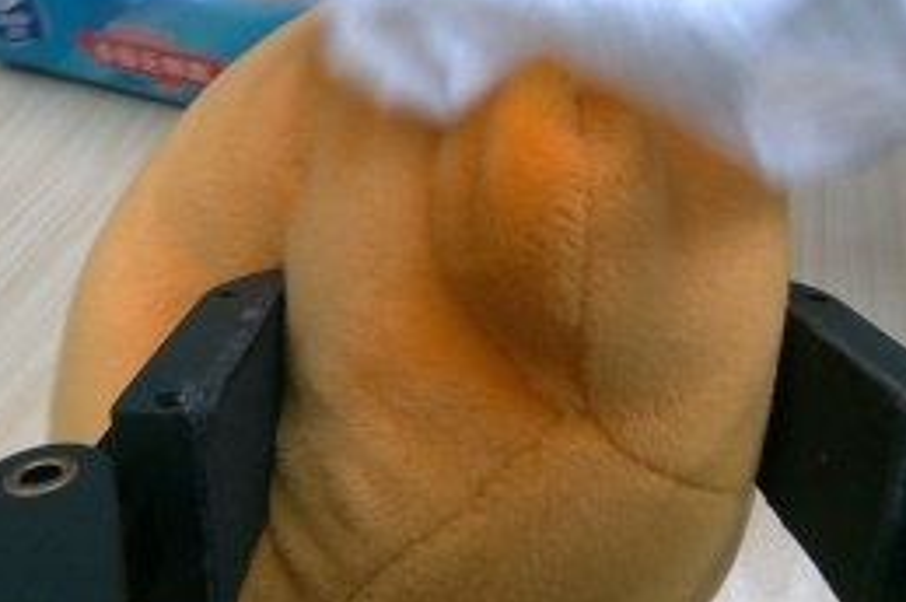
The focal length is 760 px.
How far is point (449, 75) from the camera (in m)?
0.082
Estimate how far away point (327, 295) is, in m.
0.085
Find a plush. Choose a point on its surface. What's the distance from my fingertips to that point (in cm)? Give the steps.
Where the fingertips would meet: pixel (508, 323), depth ≈ 11.4 cm
Plush: pixel (529, 250), depth ≈ 7.3 cm
Ahead = object depth - fingertip depth = 7.3 - 11.4 = -4.1 cm
Right of the fingertips ≈ -0.1 cm
Down from the fingertips ≈ -1.0 cm
Straight-line distance = sqrt(ahead^2 + right^2 + down^2) = sqrt((-4.1)^2 + (-0.1)^2 + (-1.0)^2) = 4.2 cm
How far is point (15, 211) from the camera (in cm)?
25.1
